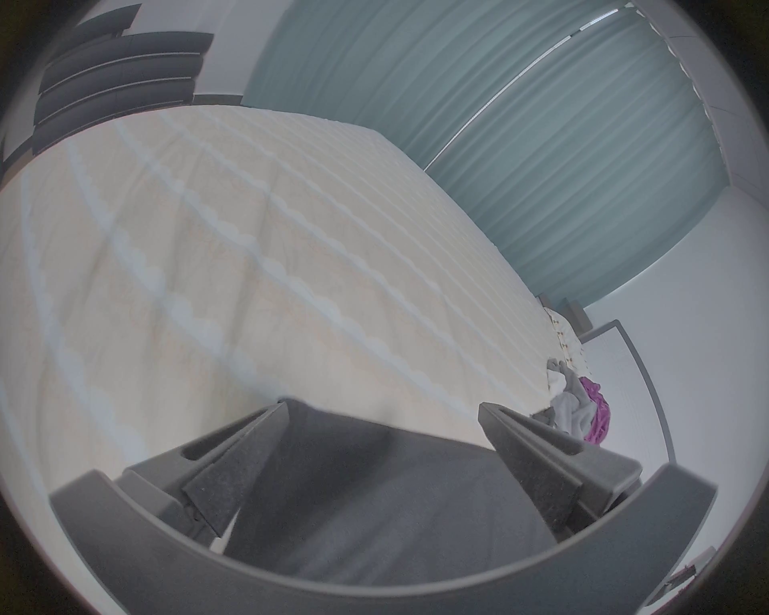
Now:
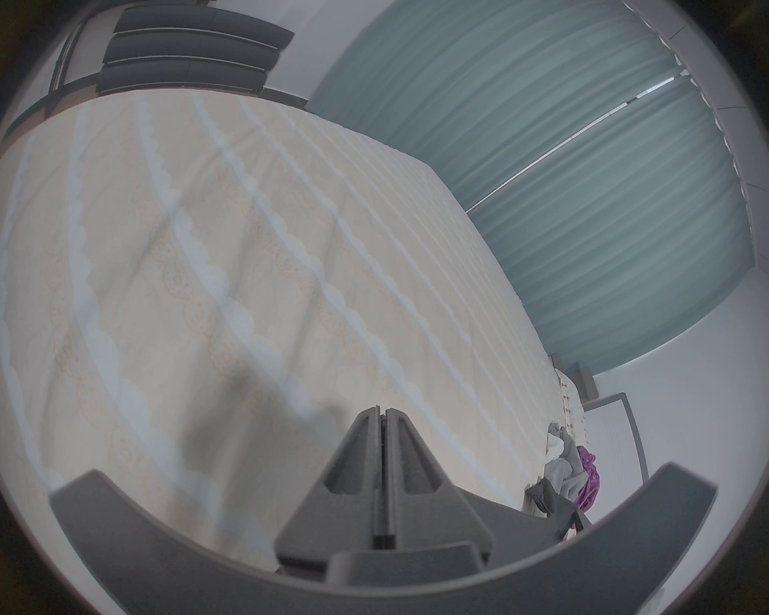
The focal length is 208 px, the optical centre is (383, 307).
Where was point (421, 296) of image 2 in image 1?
[375, 253]
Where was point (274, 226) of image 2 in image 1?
[205, 217]
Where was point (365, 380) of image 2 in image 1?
[319, 343]
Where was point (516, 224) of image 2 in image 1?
[477, 172]
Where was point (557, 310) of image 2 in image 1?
[535, 250]
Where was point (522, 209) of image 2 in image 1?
[481, 156]
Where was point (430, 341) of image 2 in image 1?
[391, 294]
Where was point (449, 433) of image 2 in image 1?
[430, 383]
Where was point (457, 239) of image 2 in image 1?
[414, 195]
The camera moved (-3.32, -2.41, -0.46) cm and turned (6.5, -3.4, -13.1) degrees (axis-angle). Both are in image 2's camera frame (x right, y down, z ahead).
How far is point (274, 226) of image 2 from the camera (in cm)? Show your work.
Same point in image 1: (205, 217)
Lens distortion: too large to triangulate
Depth ≈ 16.1 cm
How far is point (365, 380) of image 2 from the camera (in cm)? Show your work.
Same point in image 1: (319, 343)
Lens distortion: small
Corrected for the turn = (319, 343) rotated by (-6.5, 3.4, 13.1) degrees = (322, 353)
Parallax in x = 322 − 365 = -43 px
Pixels from centre = 322 − 383 = -61 px
Depth = (focal length × move right − pixels from centre × move ahead) / parallax = (208 × (-3.32) − (-61) × (-0.46)) / (-43) = (-690.56 − 28.06) / (-43) = -718.62 / (-43) = 16.7 cm
